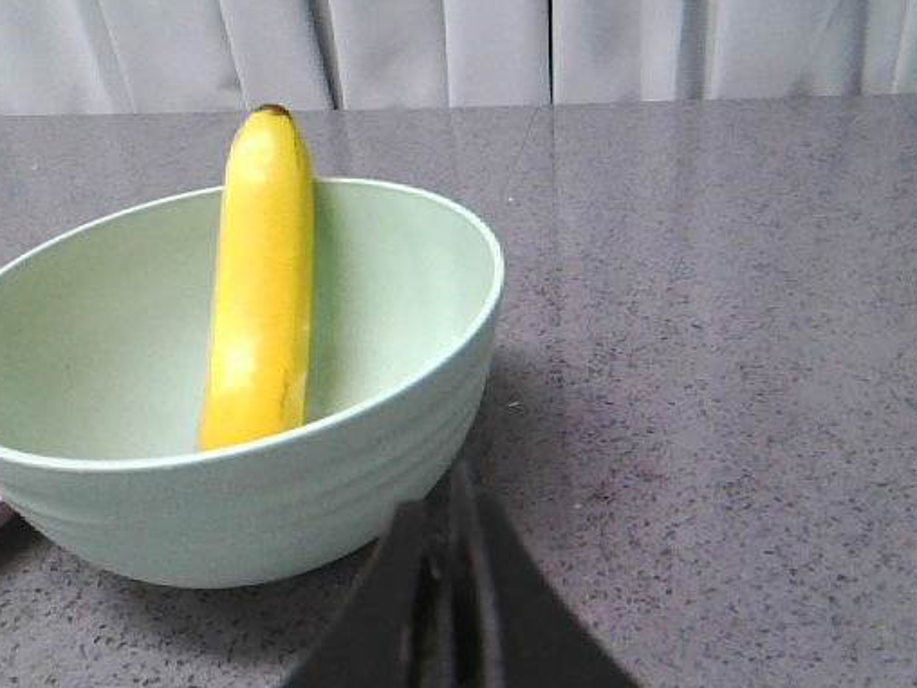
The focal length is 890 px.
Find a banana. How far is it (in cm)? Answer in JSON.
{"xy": [262, 293], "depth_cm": 35.1}
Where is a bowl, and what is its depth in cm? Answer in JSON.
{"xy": [65, 369], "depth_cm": 36.6}
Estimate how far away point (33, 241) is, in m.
0.628
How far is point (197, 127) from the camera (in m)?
0.813
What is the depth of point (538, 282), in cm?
50.3
